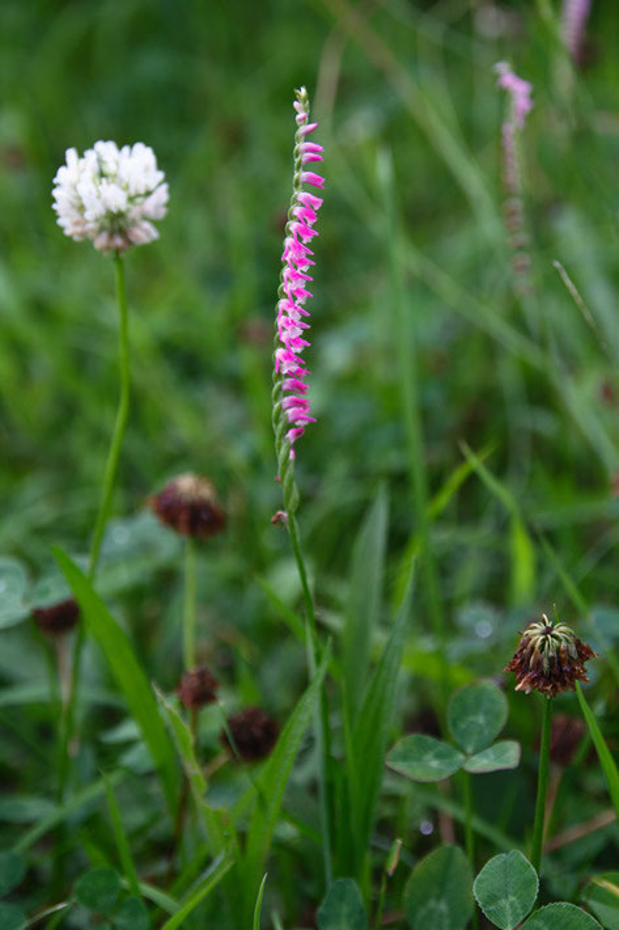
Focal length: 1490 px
More than 5.1 cm wide: is that true of the white clover flower head located at (x=110, y=195)? Answer in JSON.
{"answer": false}
What's the range from the camera to the clover flower stem located at (x=102, y=512)? [cm] Answer in JSON.
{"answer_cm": 30.3}
Tell me the distance between the camera and the white clover flower head located at (x=110, y=195). [cm] Answer in JSON.
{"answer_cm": 28.5}
Any idea how wide the clover flower stem located at (x=102, y=512) is? [cm] Answer in JSON.
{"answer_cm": 0.2}
